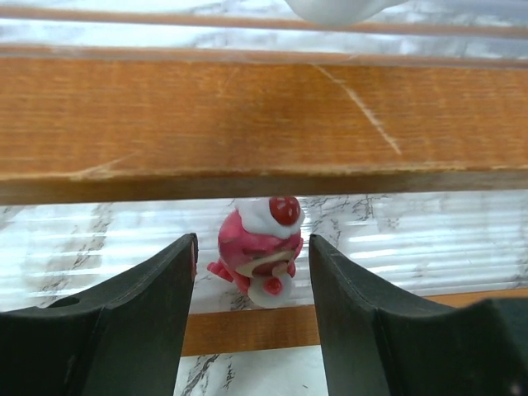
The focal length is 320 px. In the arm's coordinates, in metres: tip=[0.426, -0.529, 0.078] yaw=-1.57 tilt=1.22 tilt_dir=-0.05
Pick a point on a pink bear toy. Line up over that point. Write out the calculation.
Pink bear toy: pixel (259, 237)
Where the gripper would land: (252, 242)
Gap right in the image ≈ 0.000 m
Gap up in the image ≈ -0.003 m
Image right, in the arm's axes = (cos(yaw), sin(yaw)) = (cos(-1.57), sin(-1.57)) = (0.001, -1.000)
Image up, in the arm's axes = (-sin(yaw), cos(yaw)) = (1.000, 0.001)
Move = gap right × image right + gap up × image up = 0.000 × (0.001, -1.000) + (-0.003) × (1.000, 0.001) = (-0.003, 0.000) m
New position = tip + move = (0.426, -0.529) + (-0.003, 0.000) = (0.423, -0.529) m
Distance to move = √((-0.003)² + 0.000²) = 0.003 m
Lined up already (within 0.02 m)? 0.003 < 0.02, so yes
